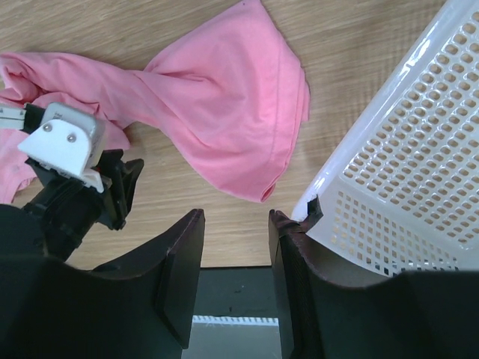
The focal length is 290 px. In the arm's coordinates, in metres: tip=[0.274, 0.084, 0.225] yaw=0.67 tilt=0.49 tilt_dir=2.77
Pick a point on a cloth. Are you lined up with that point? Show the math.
Cloth: pixel (225, 91)
Going straight down, the gripper lands at: (286, 119)
Error right in the picture ≈ -0.072 m
Error up in the picture ≈ 0.025 m
Picture right, in the arm's axes = (cos(yaw), sin(yaw)) = (cos(0.67), sin(0.67)) = (0.784, 0.621)
Picture up, in the arm's axes = (-sin(yaw), cos(yaw)) = (-0.621, 0.784)
Move = error right × picture right + error up × picture up = -0.072 × (0.784, 0.621) + 0.025 × (-0.621, 0.784) = (-0.072, -0.025) m
Goal = tip + move = (0.274, 0.084) + (-0.072, -0.025) = (0.202, 0.059) m
Length of the move = √((-0.072)² + (-0.025)²) = 0.076 m
Lined up (within 0.02 m)? 0.076 ≥ 0.02, so no
